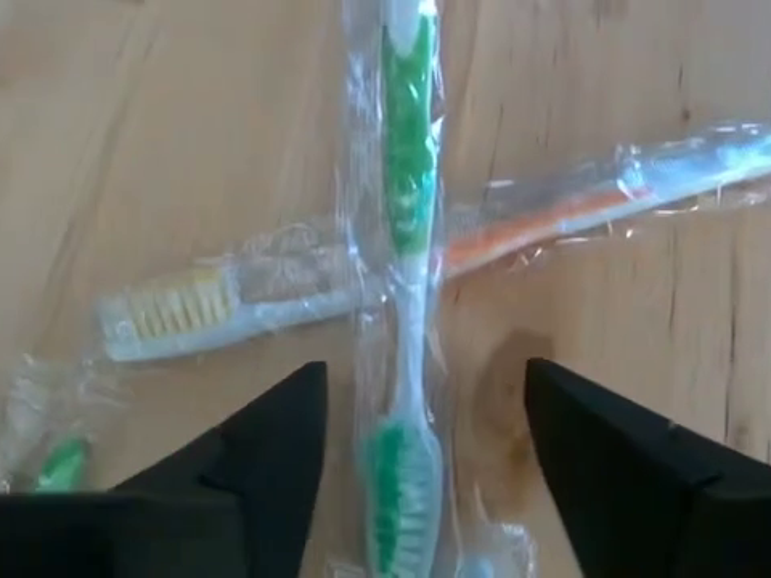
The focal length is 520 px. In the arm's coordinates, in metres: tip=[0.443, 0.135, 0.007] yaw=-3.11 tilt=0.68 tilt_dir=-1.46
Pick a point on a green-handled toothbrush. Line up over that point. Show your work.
Green-handled toothbrush: at (405, 275)
Spot straight below the gripper: (435, 384)
Offset right in the image ≈ -0.007 m
Offset up in the image ≈ 0.025 m
Image right, in the arm's axes = (cos(yaw), sin(yaw)) = (cos(-3.11), sin(-3.11)) = (-1.000, -0.032)
Image up, in the arm's axes = (-sin(yaw), cos(yaw)) = (0.032, -1.000)
Move = offset right * image right + offset up * image up = -0.007 * (-1.000, -0.032) + 0.025 * (0.032, -1.000) = (0.008, -0.025) m
Goal = tip + move = (0.443, 0.135) + (0.008, -0.025) = (0.451, 0.110) m
Length of the move = sqrt(0.008^2 + (-0.025)^2) = 0.026 m
Lined up before the move (within 0.02 m)? 0.026 >= 0.02, so no
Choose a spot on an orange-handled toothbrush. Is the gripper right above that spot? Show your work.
Orange-handled toothbrush: at (543, 220)
Spot straight below the gripper: (435, 384)
Offset right in the image ≈ 0.027 m
Offset up in the image ≈ 0.040 m
Image right, in the arm's axes = (cos(yaw), sin(yaw)) = (cos(-3.11), sin(-3.11)) = (-1.000, -0.032)
Image up, in the arm's axes = (-sin(yaw), cos(yaw)) = (0.032, -1.000)
Move = offset right * image right + offset up * image up = 0.027 * (-1.000, -0.032) + 0.040 * (0.032, -1.000) = (-0.026, -0.041) m
Goal = tip + move = (0.443, 0.135) + (-0.026, -0.041) = (0.417, 0.094) m
Length of the move = sqrt((-0.026)^2 + (-0.041)^2) = 0.049 m
Lined up (within 0.02 m)? 0.049 >= 0.02, so no
